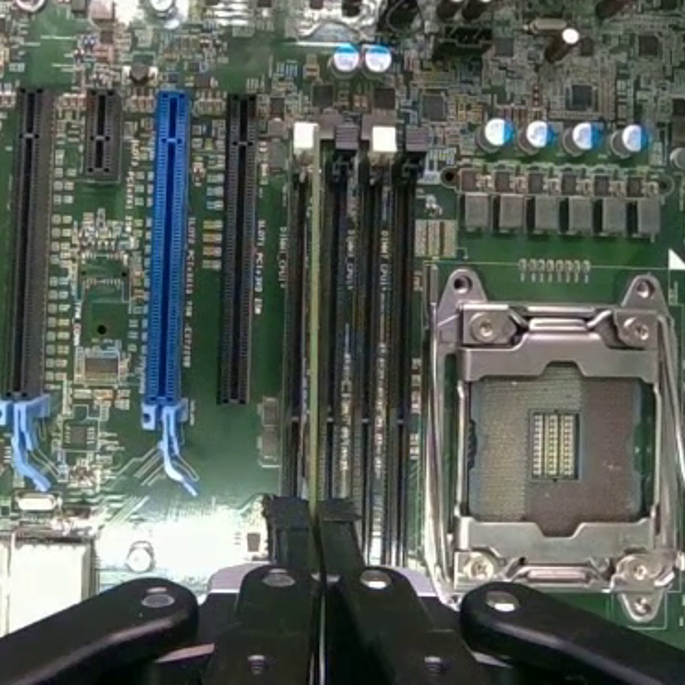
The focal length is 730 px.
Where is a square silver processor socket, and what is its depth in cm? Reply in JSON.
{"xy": [554, 436], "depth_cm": 21.2}
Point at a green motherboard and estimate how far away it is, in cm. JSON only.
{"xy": [111, 316], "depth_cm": 21.3}
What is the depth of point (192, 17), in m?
0.218
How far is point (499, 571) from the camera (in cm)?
20.9
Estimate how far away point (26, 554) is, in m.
0.203
